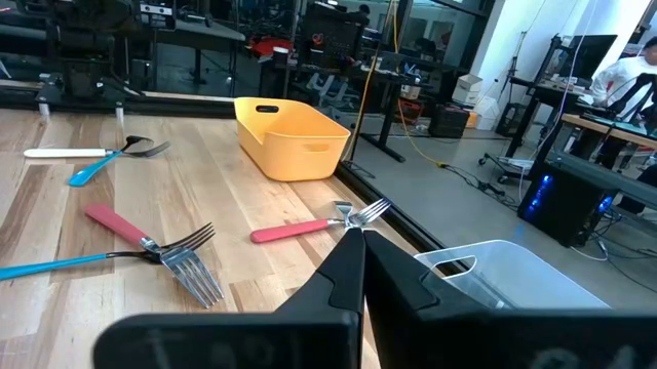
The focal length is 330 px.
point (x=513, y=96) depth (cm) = 534.6
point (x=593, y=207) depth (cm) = 229.1
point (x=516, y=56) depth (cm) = 499.3
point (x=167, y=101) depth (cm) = 70.3
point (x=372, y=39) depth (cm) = 268.1
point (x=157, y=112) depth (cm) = 65.9
